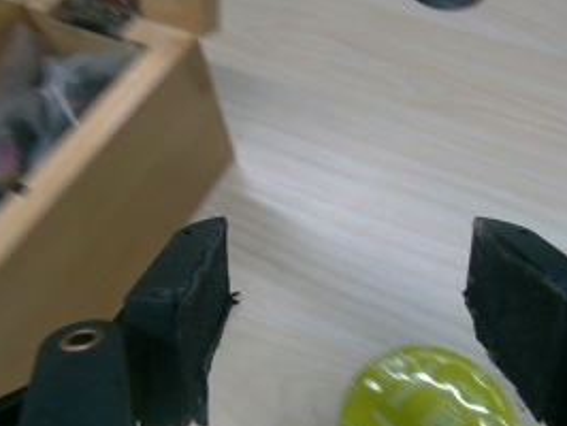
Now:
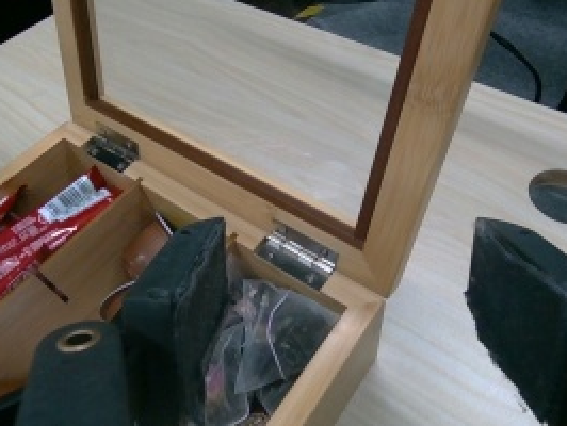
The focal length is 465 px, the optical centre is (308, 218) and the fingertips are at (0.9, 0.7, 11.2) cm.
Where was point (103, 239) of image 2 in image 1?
out of view
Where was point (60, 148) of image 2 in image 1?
out of view
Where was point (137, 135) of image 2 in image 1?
out of view
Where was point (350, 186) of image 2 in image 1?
out of view
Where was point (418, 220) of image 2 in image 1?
out of view
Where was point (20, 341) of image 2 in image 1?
out of view
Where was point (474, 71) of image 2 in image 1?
out of view
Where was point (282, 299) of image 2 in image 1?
[82, 61]
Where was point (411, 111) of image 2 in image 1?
out of view
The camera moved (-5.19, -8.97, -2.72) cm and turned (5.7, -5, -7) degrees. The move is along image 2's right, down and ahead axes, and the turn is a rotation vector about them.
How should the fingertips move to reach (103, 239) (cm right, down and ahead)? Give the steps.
In image 1: out of view, so can't triangulate
Estimated depth ~ 25.1 cm
Right of the camera = (x - centre x) * depth / focal length = (103 - 308) * 25.1 / 465 = -11.1 cm
Down from the camera = (y - centre y) * depth / focal length = (239 - 218) * 25.1 / 465 = 1.1 cm
From the fingertips = (right, down, depth) - fingertips = (-11.1, 1.1, 25.1) - (0.9, 0.7, 11.2) = (-12.0, 0.4, 13.9) cm
If I closed now, would that point be between the fingertips? no
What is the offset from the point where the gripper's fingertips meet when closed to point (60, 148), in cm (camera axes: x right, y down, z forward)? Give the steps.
In image 1: out of view, so can't triangulate
Estimated depth ~ 28.3 cm
Right of the camera = (x - centre x) * depth / focal length = (60 - 308) * 28.3 / 465 = -15.1 cm
Down from the camera = (y - centre y) * depth / focal length = (148 - 218) * 28.3 / 465 = -4.3 cm
From the fingertips = (right, down, depth) - fingertips = (-15.1, -4.3, 28.3) - (0.9, 0.7, 11.2) = (-16.0, -5.0, 17.1) cm
If I closed now, would that point be between the fingertips? no
